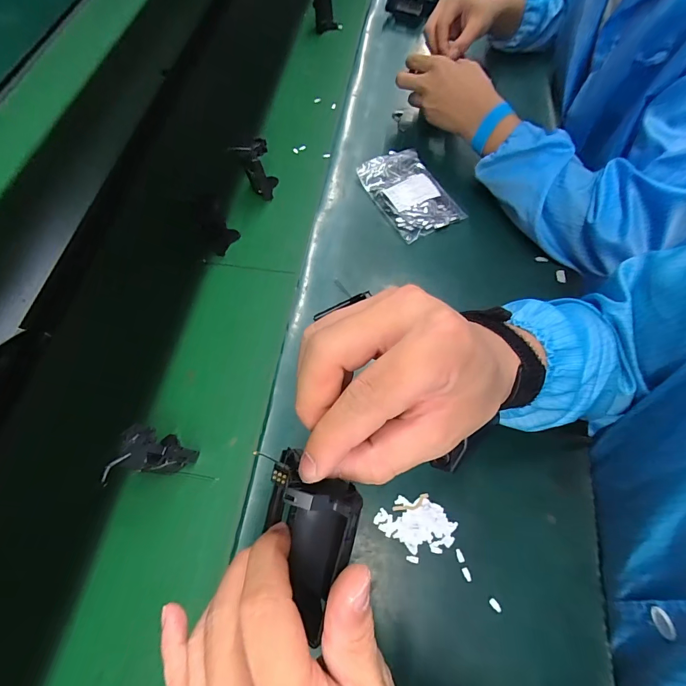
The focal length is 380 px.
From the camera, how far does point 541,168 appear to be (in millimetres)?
452

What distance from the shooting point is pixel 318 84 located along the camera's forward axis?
2.236 ft

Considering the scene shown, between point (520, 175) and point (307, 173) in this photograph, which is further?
point (307, 173)

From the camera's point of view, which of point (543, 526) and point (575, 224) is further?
point (575, 224)

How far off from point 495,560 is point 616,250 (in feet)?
1.178

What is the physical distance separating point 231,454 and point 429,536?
217 millimetres

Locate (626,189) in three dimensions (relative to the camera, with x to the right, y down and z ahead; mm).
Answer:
(303, -164, 408)

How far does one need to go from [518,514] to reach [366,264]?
0.331 metres

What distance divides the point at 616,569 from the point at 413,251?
15.43 inches

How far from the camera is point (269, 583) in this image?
158mm

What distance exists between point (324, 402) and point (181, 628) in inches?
6.13

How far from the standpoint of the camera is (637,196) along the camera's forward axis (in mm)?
405

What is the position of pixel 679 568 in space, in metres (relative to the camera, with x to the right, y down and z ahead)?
(0.229, 0.153, 0.260)

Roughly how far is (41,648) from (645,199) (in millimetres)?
970

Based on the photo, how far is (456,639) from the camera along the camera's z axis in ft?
1.089

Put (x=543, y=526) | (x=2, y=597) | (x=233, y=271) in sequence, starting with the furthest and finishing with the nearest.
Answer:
(x=2, y=597)
(x=233, y=271)
(x=543, y=526)

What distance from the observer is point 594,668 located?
318 millimetres

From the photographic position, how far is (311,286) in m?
0.481

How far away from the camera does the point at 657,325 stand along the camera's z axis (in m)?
0.291

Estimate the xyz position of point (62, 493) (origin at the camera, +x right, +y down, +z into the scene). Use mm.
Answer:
(-486, 260, 661)

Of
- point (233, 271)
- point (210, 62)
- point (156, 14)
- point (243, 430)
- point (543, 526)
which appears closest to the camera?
point (543, 526)

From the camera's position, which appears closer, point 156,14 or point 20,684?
point 20,684

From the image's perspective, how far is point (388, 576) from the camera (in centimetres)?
35.0
